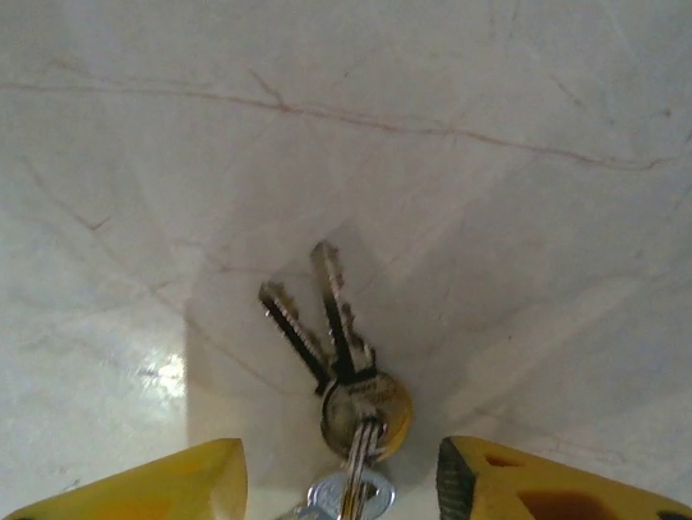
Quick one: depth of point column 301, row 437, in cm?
Roughly 9.6 cm from the viewpoint.
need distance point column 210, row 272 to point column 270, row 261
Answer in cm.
roughly 1.1 cm
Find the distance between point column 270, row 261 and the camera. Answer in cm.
Somewhere near 8.8 cm.
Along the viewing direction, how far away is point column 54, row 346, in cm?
Approximately 9.3 cm.
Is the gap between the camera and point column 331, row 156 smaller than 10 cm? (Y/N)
Y.
